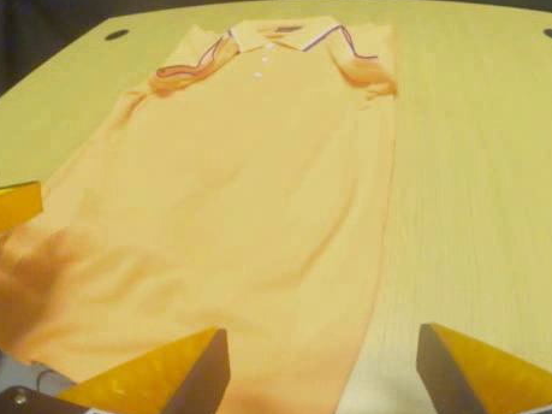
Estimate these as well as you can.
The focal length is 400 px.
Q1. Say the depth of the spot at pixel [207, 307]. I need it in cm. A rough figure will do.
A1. Around 23 centimeters.

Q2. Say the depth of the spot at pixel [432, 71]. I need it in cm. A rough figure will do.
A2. Around 39 centimeters.

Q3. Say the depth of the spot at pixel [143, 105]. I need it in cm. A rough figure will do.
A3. Around 42 centimeters.

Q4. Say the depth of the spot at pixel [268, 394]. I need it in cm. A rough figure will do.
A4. Around 19 centimeters.

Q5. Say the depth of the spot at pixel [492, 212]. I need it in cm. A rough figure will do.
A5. Around 25 centimeters.

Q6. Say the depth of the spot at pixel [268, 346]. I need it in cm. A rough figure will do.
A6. Around 21 centimeters.

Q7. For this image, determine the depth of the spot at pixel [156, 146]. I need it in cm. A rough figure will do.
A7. Around 36 centimeters.

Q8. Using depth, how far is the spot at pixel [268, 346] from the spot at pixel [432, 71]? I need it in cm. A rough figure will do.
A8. Around 37 centimeters.

